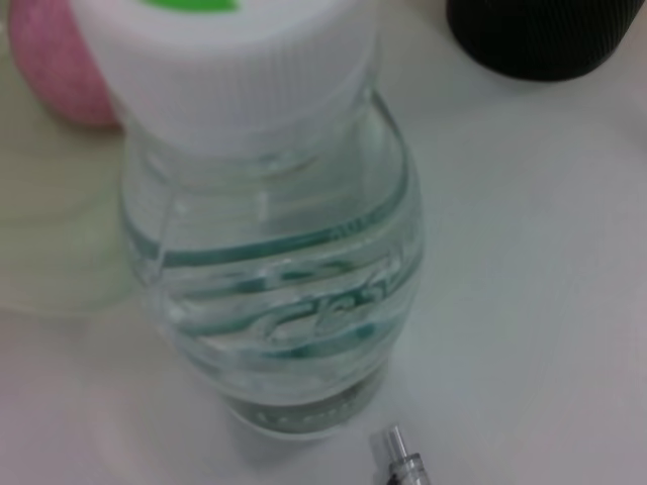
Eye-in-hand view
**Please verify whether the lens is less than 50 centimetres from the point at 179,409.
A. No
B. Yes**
B. Yes

